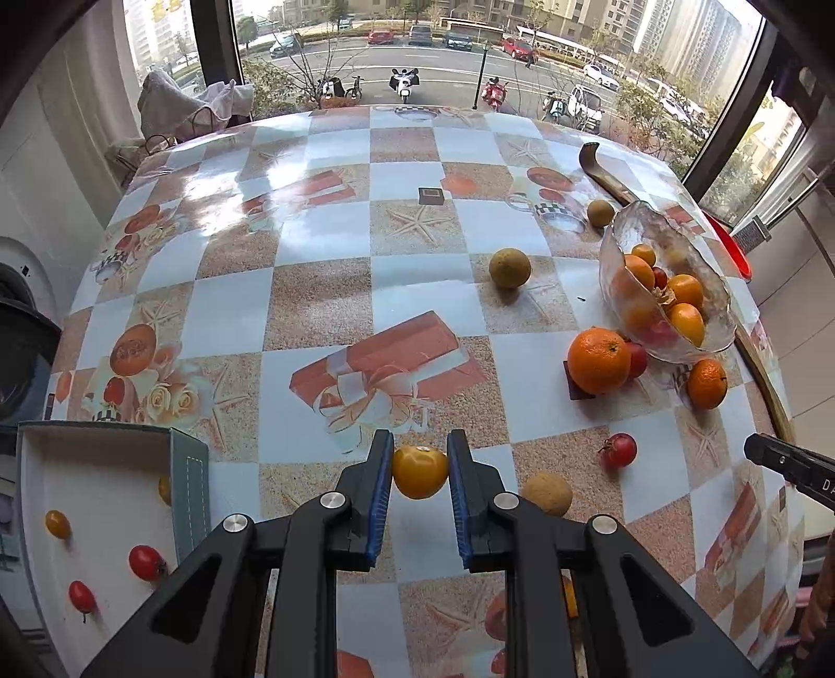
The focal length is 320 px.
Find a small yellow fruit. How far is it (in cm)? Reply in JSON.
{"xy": [509, 264], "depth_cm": 18.5}
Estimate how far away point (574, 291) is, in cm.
20.7
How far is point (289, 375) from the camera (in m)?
0.167
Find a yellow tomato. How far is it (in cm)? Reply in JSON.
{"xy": [418, 469], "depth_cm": 10.6}
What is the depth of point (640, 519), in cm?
14.3
